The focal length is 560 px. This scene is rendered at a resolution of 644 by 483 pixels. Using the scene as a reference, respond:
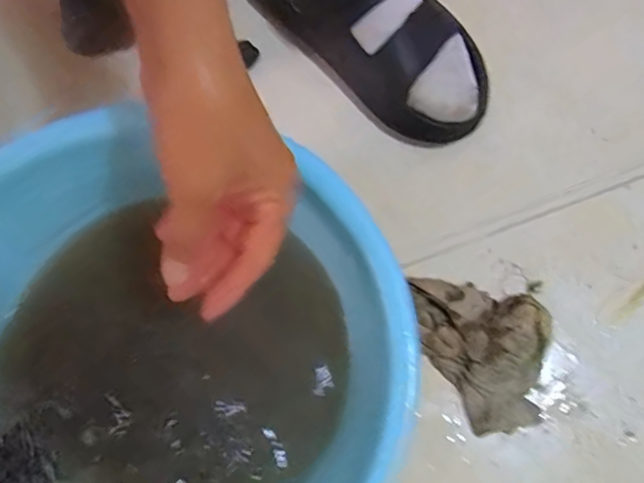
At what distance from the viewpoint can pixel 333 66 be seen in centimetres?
54.0

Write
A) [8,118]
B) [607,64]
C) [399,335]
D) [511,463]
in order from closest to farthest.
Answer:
1. [399,335]
2. [511,463]
3. [8,118]
4. [607,64]

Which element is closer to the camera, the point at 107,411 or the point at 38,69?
the point at 107,411

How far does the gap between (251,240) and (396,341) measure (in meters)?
0.13

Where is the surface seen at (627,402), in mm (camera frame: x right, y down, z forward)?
(267, 141, 480)

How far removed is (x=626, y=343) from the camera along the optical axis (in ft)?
1.62

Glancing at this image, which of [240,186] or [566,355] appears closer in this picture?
[240,186]

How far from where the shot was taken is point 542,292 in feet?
1.65

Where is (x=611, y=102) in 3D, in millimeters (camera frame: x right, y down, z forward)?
(296, -142, 562)

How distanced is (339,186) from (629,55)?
418 mm

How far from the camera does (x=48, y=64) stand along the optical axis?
531 millimetres

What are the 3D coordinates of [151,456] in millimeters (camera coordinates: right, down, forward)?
(-125, 157, 411)

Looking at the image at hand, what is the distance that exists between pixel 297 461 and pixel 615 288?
12.86 inches

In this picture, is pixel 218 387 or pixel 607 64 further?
pixel 607 64

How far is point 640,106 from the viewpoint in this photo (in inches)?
22.14

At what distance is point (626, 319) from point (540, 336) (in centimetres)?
9.0

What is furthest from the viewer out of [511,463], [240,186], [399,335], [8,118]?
[8,118]

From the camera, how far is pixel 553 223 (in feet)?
1.73

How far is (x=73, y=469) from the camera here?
394 millimetres

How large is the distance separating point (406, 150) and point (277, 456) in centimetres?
30.4

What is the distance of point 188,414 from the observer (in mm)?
426

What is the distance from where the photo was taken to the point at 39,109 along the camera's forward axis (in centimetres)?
52.5

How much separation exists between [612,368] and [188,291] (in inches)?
14.98
